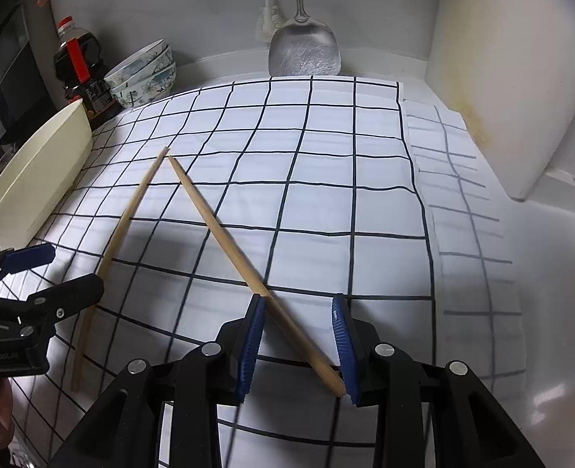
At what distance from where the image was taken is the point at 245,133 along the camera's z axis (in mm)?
227

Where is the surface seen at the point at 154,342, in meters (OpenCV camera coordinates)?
(-0.079, 0.063, 0.121)

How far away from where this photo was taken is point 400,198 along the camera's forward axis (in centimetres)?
15.6

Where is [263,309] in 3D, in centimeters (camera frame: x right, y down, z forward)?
(-1.1, 3.5, 11.1)

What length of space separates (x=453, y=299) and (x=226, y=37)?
455 mm

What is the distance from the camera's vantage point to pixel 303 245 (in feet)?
0.486

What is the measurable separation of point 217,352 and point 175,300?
79 millimetres

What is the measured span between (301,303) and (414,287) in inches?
2.47

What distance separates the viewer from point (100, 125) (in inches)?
13.39

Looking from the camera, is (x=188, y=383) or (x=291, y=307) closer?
(x=188, y=383)

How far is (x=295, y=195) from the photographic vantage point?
0.562 ft

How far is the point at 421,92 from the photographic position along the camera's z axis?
286 millimetres

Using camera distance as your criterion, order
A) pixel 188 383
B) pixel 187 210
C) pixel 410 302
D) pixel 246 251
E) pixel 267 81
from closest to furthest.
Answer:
pixel 188 383 < pixel 410 302 < pixel 246 251 < pixel 187 210 < pixel 267 81

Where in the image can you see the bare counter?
[560, 294]

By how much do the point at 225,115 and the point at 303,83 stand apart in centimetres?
9.3

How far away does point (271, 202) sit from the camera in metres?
0.170

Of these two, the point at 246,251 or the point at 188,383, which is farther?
the point at 246,251

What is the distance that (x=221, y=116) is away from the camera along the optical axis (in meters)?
0.249
